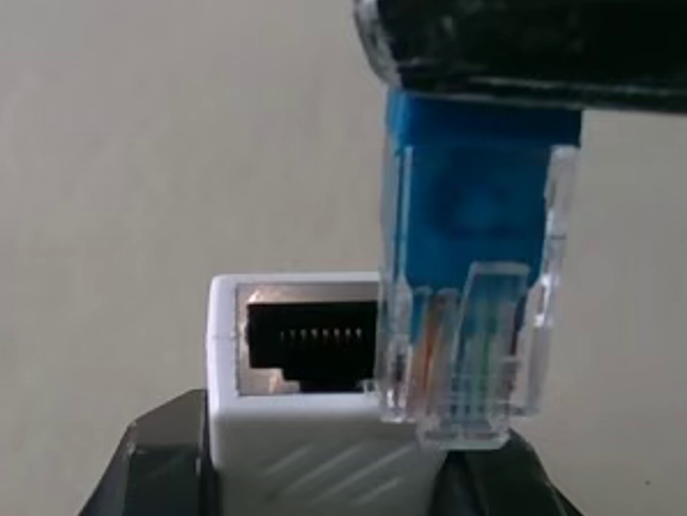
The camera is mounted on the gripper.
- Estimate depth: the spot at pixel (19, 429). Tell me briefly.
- Maybe 10 cm.
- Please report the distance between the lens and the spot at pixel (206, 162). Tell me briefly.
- Looks like 12 cm.
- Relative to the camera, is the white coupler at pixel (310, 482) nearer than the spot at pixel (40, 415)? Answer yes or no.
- Yes
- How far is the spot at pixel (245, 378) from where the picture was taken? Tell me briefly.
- 8 cm or so.
